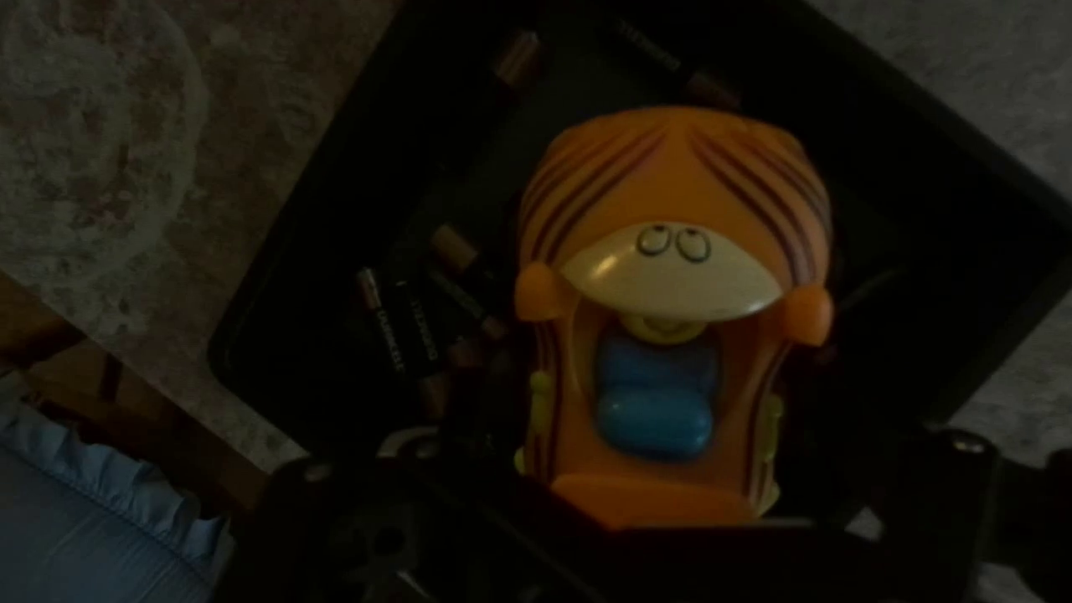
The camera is 21.2 cm above the table.
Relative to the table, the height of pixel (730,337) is 5.8 cm.
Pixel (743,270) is 6.9 cm above the table.
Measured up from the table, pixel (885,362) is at 2.2 cm.
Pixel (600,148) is 5.5 cm above the table.
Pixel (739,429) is 6.3 cm above the table.
